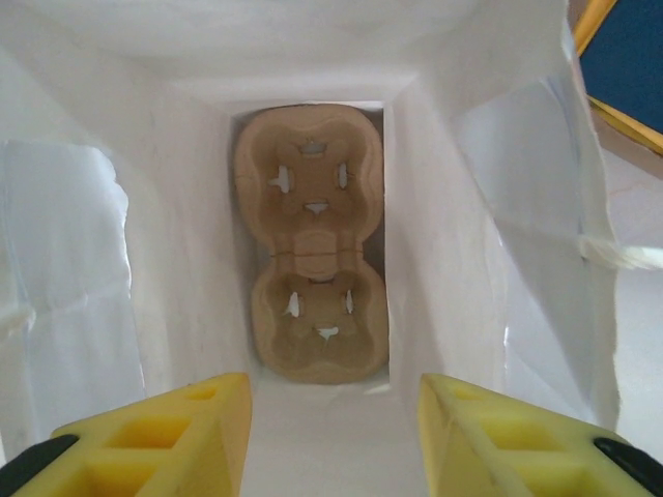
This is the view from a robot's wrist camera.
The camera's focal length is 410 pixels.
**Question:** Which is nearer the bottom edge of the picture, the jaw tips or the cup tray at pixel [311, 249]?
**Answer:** the jaw tips

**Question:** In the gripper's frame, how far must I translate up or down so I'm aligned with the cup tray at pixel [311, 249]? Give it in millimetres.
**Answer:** down 65 millimetres

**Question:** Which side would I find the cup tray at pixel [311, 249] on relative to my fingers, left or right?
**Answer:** left

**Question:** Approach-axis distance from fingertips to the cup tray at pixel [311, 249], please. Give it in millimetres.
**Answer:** roughly 202 millimetres

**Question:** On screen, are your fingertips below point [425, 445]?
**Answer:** no

